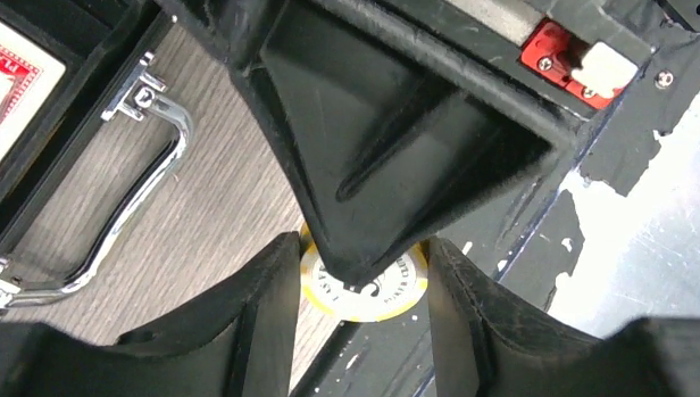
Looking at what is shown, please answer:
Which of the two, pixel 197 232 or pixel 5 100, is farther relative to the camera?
pixel 197 232

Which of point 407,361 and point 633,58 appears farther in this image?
point 407,361

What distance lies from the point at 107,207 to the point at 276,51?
17.8 cm

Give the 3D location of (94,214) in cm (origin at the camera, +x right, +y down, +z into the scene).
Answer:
(-12.2, 0.7, 23.9)

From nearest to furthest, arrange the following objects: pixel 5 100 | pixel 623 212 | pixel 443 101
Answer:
pixel 443 101 < pixel 5 100 < pixel 623 212

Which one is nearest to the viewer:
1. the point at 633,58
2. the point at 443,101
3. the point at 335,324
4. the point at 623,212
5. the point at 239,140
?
the point at 633,58

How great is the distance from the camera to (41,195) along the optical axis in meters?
0.202

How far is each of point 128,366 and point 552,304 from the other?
0.308 m

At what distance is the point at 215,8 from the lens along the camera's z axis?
83 millimetres

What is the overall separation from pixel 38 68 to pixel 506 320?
0.199 m

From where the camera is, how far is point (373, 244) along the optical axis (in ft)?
0.437

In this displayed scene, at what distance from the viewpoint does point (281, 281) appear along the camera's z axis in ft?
0.354

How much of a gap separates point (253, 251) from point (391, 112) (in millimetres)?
174

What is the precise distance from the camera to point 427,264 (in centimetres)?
14.4

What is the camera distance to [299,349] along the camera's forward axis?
0.283 meters

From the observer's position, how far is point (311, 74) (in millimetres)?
100

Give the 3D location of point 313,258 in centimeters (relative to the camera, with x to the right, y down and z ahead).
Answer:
(-1.1, 1.8, 14.8)

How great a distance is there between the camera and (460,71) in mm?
77

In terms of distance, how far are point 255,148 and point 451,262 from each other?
15.9cm

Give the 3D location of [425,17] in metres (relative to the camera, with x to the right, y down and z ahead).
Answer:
(0.011, -0.027, 0.073)

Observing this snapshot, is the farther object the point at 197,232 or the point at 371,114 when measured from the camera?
the point at 197,232

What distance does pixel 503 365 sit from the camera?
0.186 ft
